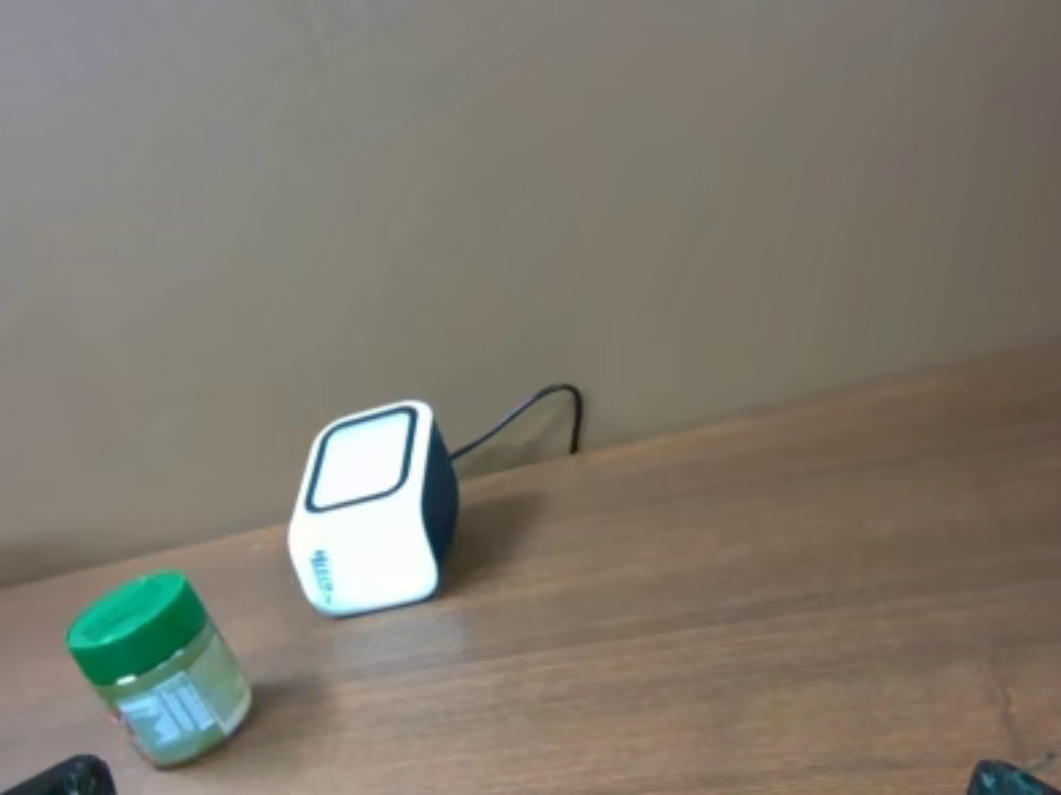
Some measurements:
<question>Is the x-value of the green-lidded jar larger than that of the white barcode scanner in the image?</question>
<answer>No</answer>
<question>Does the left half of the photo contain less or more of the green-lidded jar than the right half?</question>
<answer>More</answer>
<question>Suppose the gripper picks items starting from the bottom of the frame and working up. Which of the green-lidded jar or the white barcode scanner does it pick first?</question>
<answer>The green-lidded jar</answer>
